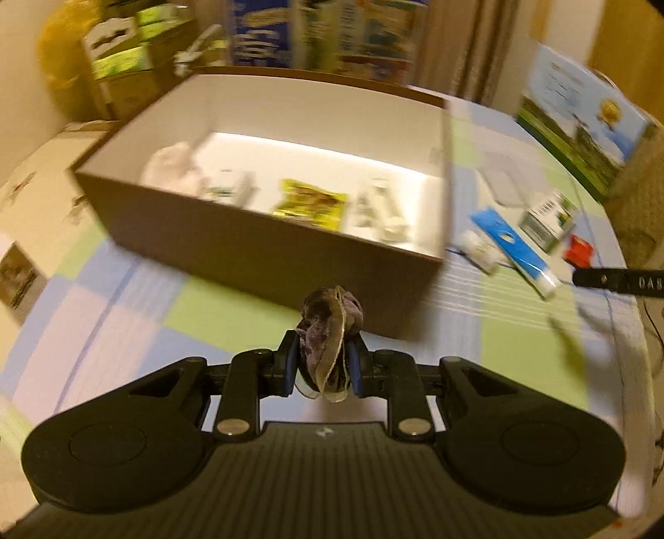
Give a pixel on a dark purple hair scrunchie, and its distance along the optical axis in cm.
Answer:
(327, 327), 13.0 cm

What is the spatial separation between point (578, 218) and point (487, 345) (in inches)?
12.65

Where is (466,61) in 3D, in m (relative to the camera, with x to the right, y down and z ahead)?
(0.647, -0.917, 1.083)

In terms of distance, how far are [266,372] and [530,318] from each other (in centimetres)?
30.2

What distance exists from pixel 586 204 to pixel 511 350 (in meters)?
0.37

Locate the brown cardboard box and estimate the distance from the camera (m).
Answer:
(265, 248), 0.208 m

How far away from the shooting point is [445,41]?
1.09 metres

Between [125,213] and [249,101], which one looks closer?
[125,213]

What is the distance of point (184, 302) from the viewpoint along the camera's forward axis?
0.27m

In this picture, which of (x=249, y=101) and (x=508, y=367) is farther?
(x=249, y=101)

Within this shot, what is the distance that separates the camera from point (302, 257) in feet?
0.67

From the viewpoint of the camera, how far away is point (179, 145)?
1.089 feet

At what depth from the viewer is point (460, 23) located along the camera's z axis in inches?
37.95

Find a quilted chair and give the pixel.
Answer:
[639,199]

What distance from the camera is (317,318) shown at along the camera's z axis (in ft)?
0.44

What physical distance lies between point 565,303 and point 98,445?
1.362 ft

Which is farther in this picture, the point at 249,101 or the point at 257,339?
the point at 249,101

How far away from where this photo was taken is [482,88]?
115.7 cm

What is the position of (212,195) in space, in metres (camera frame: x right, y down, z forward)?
(-0.123, -0.074, 0.318)

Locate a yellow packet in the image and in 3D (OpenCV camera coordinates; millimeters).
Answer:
(311, 203), at (-14, -64, 329)

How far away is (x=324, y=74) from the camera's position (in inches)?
12.66
